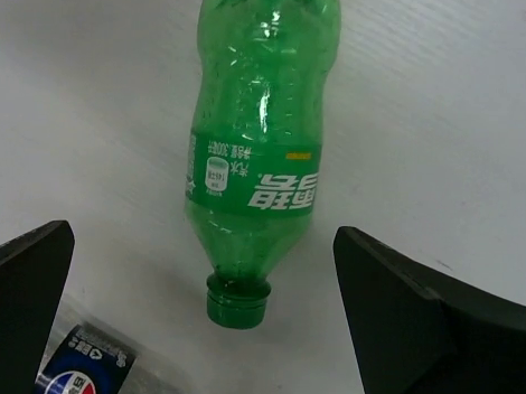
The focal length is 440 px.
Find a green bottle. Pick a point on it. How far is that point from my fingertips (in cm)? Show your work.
Where the fingertips would meet: pixel (202, 238), depth: about 14.9 cm
Green bottle: pixel (269, 34), depth: about 17.4 cm
Forward = object depth - fingertip depth = 17.4 - 14.9 = 2.5 cm
Right of the fingertips: about 2.5 cm
Down from the fingertips: about -7.8 cm
Distance = sqrt(forward^2 + right^2 + down^2) = sqrt(2.5^2 + 2.5^2 + (-7.8)^2) = 8.6 cm
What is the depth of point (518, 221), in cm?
22.0
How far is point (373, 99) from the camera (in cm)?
22.1
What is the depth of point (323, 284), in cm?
24.5
